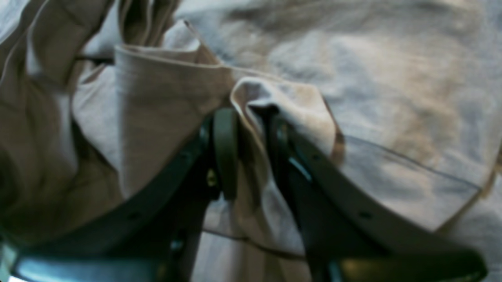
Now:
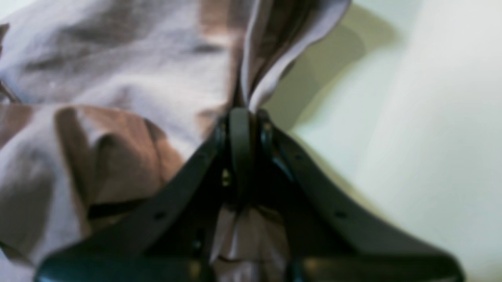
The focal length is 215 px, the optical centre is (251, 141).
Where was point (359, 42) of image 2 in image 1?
out of view
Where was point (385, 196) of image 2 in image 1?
out of view
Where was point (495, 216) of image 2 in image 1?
out of view
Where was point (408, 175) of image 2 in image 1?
out of view
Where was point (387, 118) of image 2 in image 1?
out of view
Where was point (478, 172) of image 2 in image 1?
out of view
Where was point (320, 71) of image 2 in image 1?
out of view
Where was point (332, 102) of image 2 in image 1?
out of view
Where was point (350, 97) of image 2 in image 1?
out of view
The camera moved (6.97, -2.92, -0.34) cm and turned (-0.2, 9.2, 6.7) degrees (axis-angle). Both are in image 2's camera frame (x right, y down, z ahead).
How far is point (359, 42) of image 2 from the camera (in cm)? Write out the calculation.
In image 1: out of view, so can't triangulate
Estimated depth ~ 12.6 cm
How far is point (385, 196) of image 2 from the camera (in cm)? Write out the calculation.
In image 1: out of view, so can't triangulate
Estimated depth ~ 10.8 cm
